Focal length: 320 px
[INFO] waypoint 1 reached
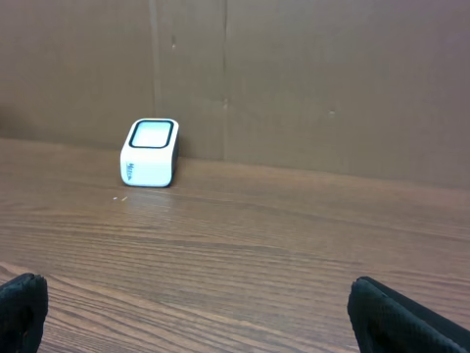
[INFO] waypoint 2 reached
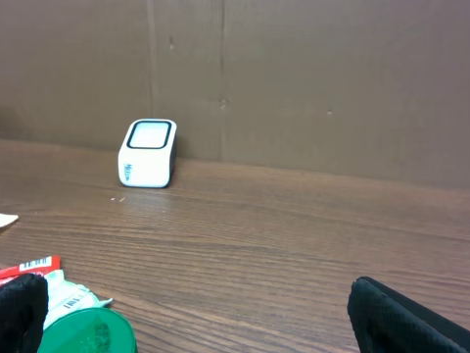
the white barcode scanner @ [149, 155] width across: 95 millimeters
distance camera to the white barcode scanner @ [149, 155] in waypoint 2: 535 millimeters
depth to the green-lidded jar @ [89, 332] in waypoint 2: 198 millimeters
